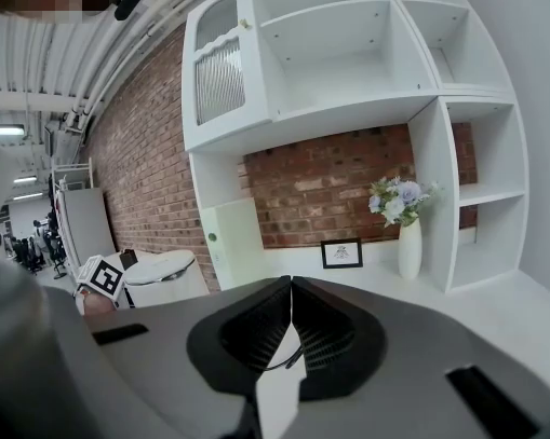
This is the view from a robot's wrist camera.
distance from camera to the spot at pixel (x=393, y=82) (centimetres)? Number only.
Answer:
36.1
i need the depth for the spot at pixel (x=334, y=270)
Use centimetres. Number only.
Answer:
61.8
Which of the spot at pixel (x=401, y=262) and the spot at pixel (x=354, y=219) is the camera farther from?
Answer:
spot at pixel (x=354, y=219)
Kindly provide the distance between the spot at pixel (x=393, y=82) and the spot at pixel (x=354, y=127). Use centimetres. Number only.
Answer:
23.3
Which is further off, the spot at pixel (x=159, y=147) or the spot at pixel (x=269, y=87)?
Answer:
spot at pixel (x=159, y=147)
